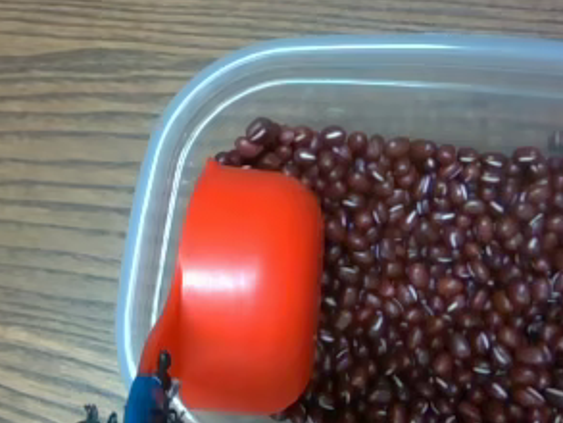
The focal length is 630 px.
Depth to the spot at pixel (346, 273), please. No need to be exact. Approx. 199 mm.
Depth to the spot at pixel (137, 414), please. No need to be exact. Approx. 81 mm.
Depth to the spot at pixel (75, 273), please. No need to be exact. Approx. 233 mm.
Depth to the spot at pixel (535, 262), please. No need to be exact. Approx. 197 mm.
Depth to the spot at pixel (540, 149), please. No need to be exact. Approx. 195 mm.
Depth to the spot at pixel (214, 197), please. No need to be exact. Approx. 149 mm.
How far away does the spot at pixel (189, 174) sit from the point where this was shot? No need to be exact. Approx. 166 mm.
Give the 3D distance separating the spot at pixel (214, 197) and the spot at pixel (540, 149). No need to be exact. Approx. 100 mm.
